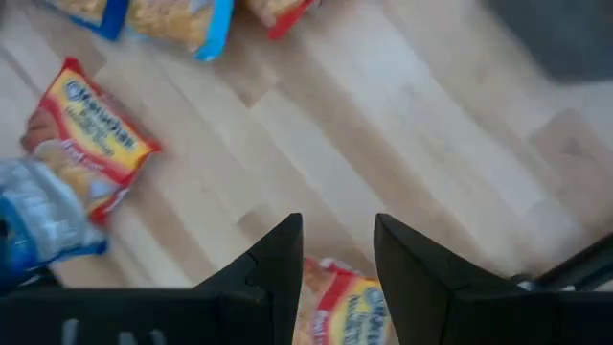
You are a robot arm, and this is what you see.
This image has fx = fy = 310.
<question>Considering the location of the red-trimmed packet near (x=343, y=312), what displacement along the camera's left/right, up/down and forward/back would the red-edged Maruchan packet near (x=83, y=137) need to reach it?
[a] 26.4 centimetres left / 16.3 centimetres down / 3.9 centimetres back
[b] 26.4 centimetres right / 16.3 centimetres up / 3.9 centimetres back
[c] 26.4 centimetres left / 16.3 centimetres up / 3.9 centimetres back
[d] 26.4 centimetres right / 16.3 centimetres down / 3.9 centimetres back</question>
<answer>[d]</answer>
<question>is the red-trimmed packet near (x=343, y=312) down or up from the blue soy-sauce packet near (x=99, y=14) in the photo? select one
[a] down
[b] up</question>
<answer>[a]</answer>
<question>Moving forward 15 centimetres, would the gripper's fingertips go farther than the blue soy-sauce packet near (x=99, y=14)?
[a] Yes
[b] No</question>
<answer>[b]</answer>
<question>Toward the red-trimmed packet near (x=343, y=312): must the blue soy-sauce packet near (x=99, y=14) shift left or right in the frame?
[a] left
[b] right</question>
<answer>[b]</answer>
